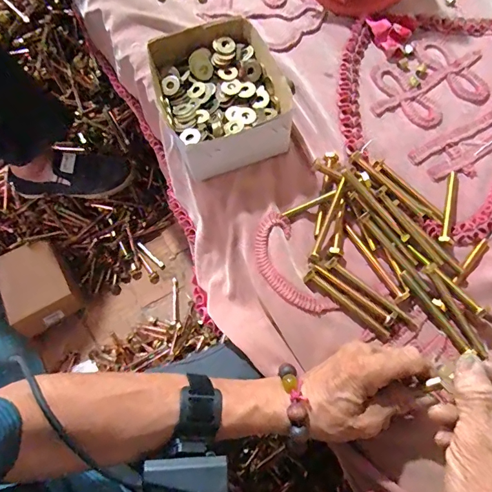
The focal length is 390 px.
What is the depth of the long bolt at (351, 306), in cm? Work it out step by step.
Endpoints: (307, 273), (389, 338)
Real size ≈ 11.1 cm
Apparent size = √((389 - 307)² + (338 - 273)²) = 105 px
Distance from the camera = focal length × real size / apparent size = 390 × 11.1 / 105 = 41.2 cm
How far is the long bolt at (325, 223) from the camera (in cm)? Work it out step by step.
Endpoints: (344, 177), (313, 259)
Real size ≈ 9.8 cm
Apparent size = √((344 - 313)² + (259 - 177)²) = 88 px
Distance from the camera = focal length × real size / apparent size = 390 × 9.8 / 88 = 43.4 cm
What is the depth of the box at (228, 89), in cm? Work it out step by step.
Endpoints: (200, 25), (247, 166)
Real size ≈ 18.4 cm
Apparent size = √((247 - 200)² + (166 - 25)²) = 149 px
Distance from the camera = focal length × real size / apparent size = 390 × 18.4 / 149 = 48.2 cm
